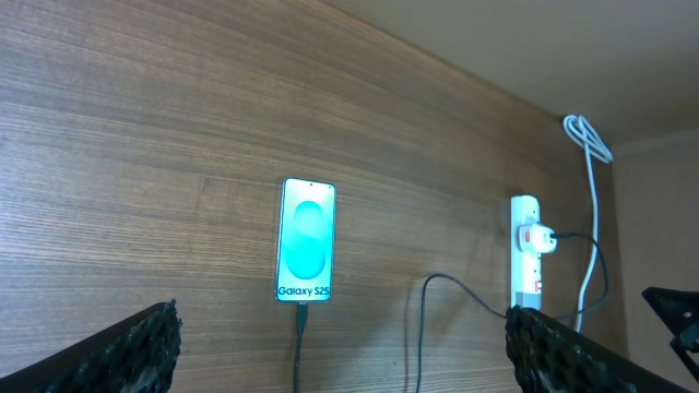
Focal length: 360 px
The maximum extent of the phone is roughly 14 cm.
The phone measures 7 cm across.
